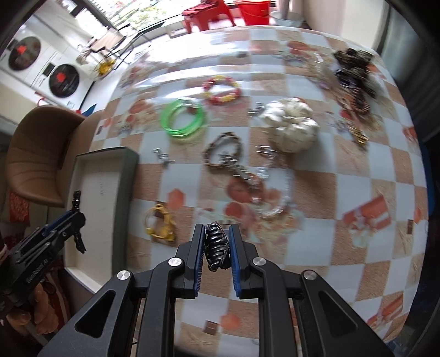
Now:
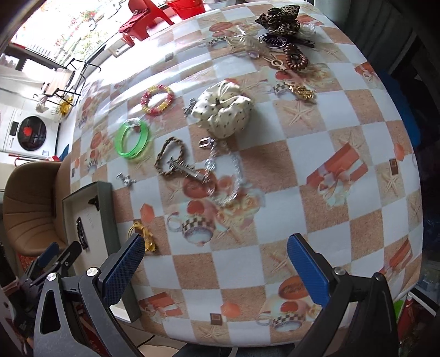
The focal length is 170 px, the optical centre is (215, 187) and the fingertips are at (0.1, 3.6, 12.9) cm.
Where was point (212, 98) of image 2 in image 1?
[285, 111]
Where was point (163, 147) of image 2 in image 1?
[217, 138]
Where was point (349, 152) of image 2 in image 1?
[381, 203]
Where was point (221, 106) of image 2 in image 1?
[291, 121]
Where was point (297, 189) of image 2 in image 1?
[333, 222]
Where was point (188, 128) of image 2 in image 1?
[249, 129]
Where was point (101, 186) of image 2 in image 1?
[129, 154]
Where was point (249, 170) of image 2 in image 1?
[298, 191]
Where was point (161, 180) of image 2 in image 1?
[204, 170]
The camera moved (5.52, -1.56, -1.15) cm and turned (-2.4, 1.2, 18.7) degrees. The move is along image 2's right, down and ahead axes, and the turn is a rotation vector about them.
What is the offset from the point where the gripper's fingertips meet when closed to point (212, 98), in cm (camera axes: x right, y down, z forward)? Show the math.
Same point in image 1: (285, 111)
Lens distortion: too large to triangulate
Depth by eye ≈ 20.5 cm
Right of the camera ≈ -0.4 cm
Down from the camera ≈ -11.9 cm
From the fingertips = (right, down, depth) - fingertips = (-0.4, -11.9, 20.5) - (0.1, 3.6, 12.9) = (-0.5, -15.5, 7.6) cm
Between the fingers? no
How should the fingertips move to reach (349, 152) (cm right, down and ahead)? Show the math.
Same point in image 1: (381, 203)
Lens distortion: too large to triangulate
Depth by eye ≈ 17.8 cm
Right of the camera ≈ 18.7 cm
Down from the camera ≈ -4.9 cm
From the fingertips = (right, down, depth) - fingertips = (18.7, -4.9, 17.8) - (0.1, 3.6, 12.9) = (18.6, -8.5, 4.9) cm
Between the fingers? no
